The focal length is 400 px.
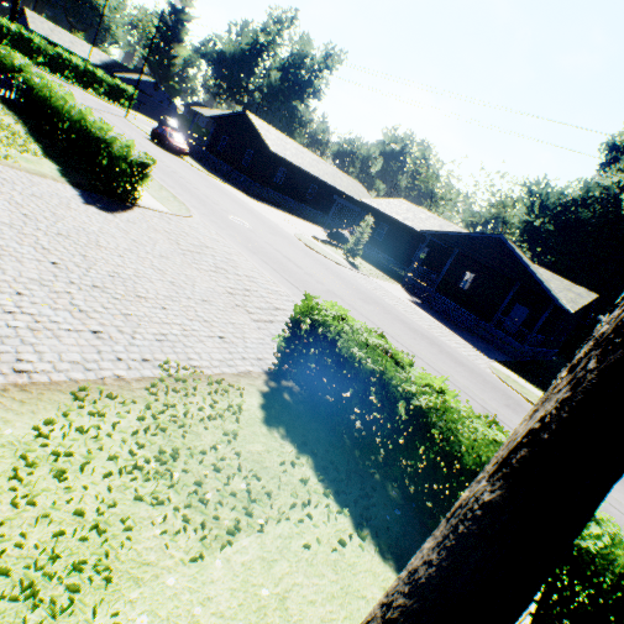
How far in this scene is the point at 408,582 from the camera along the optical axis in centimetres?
266

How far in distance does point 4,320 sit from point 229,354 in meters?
3.57

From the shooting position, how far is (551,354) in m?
35.0

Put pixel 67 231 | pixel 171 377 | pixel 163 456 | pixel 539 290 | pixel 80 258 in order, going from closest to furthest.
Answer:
pixel 163 456
pixel 171 377
pixel 80 258
pixel 67 231
pixel 539 290

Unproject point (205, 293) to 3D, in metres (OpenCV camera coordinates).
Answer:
(-2.74, -0.50, 10.62)

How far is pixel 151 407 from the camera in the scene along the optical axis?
5792 millimetres

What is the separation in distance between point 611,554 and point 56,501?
20.3 feet

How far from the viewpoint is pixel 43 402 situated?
511cm

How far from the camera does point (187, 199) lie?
20894 millimetres

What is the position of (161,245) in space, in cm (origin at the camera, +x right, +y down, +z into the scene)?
(-453, -204, 1242)

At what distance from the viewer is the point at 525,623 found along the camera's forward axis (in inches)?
137

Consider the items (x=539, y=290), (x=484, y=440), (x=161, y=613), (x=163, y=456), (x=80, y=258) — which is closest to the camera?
(x=161, y=613)

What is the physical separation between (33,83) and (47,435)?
2322 centimetres

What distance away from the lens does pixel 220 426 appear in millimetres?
6138

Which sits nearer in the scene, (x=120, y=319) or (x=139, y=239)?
(x=120, y=319)

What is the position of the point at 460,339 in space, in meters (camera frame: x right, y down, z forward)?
(8.67, 1.56, 22.38)

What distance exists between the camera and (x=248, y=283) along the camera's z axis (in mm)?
12868

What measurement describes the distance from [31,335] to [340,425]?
16.2 feet

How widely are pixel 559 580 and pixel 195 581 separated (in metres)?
4.38

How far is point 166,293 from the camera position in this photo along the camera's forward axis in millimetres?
9496

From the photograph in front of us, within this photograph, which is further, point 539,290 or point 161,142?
point 161,142

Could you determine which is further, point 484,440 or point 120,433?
point 484,440

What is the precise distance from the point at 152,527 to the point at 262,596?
1327 millimetres
